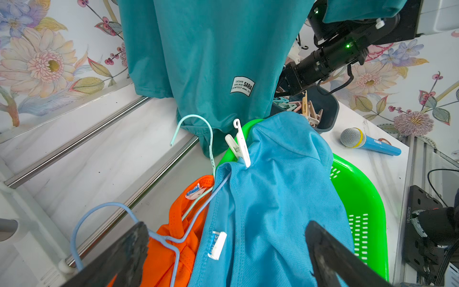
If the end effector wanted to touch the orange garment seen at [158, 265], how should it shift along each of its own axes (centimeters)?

Approximately 6.9 cm left, 8.9 cm down and 2.8 cm forward.

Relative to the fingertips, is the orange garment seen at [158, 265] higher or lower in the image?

The orange garment seen at [158, 265] is lower in the image.

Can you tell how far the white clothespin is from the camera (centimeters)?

I'd say 24.8 cm.

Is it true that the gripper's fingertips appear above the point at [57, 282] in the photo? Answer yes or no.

Yes.

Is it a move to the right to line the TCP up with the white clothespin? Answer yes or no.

Yes.

